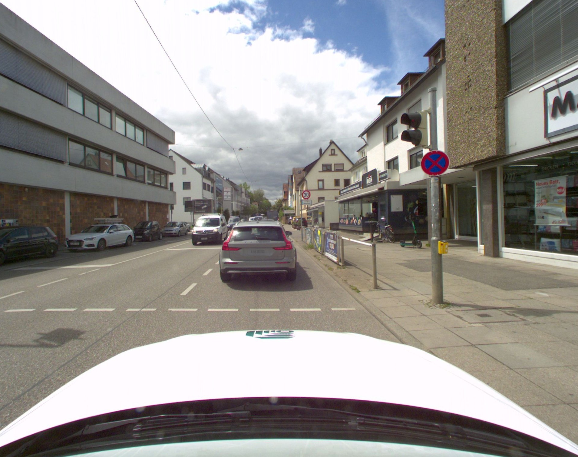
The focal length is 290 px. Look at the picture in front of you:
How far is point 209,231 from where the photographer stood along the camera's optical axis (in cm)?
1728

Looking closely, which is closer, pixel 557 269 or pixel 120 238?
pixel 557 269

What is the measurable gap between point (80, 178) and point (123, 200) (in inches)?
232

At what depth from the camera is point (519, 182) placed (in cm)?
1006

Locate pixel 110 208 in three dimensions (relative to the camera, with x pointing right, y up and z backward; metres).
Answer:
(-14.45, 1.57, -22.46)

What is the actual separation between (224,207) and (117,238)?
181ft

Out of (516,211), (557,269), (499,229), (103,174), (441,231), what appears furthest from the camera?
(103,174)

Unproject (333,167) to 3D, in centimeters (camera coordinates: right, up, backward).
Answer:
(695, 981, -4839)

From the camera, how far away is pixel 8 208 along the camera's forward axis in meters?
13.9

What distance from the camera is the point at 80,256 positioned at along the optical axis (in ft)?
43.6

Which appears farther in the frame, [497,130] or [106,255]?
[106,255]

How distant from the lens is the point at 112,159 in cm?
2277

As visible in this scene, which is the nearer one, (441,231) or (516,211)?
(516,211)

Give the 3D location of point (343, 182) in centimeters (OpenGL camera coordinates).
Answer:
(857, 745, -4856)

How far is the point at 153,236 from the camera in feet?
72.2

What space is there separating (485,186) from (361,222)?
11.0m

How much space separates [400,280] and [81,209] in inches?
831

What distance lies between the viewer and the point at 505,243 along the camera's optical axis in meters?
9.58

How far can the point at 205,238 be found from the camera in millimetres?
17378

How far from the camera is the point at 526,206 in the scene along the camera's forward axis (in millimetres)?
10013

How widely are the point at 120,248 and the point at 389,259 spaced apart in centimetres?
1529

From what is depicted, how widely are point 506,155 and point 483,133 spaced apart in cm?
87

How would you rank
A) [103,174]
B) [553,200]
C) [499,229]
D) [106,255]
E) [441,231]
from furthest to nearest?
[103,174], [441,231], [106,255], [499,229], [553,200]
